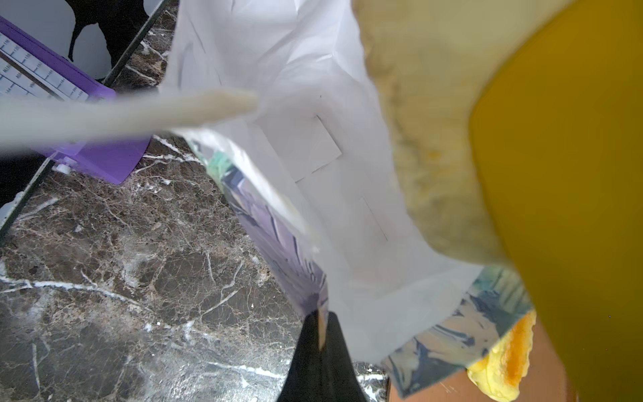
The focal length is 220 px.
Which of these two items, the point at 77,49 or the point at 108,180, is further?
the point at 77,49

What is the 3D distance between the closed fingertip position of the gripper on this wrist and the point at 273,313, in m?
0.215

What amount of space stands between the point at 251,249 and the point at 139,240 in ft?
0.432

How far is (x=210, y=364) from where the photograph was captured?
0.260 metres

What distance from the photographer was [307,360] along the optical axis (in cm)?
6.9

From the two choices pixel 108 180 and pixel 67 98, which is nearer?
pixel 67 98

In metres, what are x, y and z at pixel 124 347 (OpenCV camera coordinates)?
(-0.209, 0.158, 0.247)

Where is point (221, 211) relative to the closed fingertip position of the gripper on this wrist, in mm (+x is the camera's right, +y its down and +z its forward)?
(-127, -30, 209)

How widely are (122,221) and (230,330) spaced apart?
0.596 feet

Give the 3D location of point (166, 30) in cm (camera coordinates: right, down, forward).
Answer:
(-23.9, -24.7, 36.0)

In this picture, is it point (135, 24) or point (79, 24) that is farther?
point (135, 24)

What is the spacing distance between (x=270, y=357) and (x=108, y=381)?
0.555ft

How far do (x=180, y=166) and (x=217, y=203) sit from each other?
0.230 feet

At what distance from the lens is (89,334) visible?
244mm

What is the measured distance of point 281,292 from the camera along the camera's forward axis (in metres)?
0.291

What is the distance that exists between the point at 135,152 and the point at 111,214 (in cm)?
7.6

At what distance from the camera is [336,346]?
0.074m

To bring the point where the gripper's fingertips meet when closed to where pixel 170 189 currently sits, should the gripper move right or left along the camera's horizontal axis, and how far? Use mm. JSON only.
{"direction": "left", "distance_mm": 190}

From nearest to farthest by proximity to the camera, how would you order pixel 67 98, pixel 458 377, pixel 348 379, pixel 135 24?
pixel 348 379, pixel 67 98, pixel 458 377, pixel 135 24

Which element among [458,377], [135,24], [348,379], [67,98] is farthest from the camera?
[135,24]

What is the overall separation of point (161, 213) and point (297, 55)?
9.92 inches

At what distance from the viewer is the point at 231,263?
0.289 metres

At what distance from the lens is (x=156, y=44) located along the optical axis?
35.1 cm

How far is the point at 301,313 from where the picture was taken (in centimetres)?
7.9

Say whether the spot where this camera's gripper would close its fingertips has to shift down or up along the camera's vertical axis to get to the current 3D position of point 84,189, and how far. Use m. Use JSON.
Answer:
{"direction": "up", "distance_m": 0.057}

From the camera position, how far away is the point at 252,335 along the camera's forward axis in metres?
0.274

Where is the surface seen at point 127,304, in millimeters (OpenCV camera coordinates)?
(-213, 117, 256)
